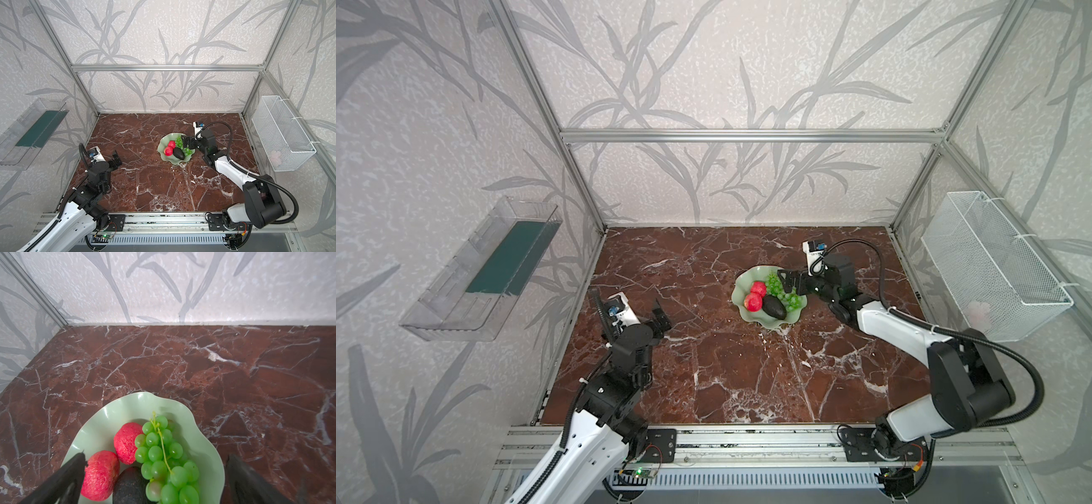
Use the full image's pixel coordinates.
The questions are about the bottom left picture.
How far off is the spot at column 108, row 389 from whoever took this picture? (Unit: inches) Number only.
13.6
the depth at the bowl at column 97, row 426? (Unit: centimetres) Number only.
23.3
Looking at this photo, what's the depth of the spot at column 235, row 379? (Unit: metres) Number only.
0.289
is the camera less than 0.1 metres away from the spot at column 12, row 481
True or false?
false
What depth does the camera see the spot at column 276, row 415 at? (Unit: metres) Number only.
0.242
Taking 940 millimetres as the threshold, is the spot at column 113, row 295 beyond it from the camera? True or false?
false
